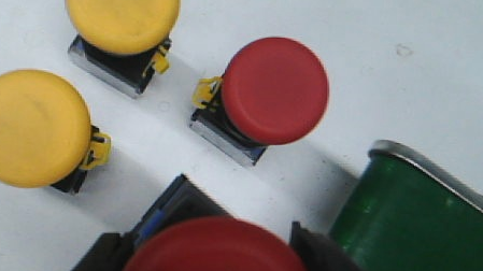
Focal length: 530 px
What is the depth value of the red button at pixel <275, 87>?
About 183 mm from the camera.
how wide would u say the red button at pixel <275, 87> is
Somewhere near 38 mm.
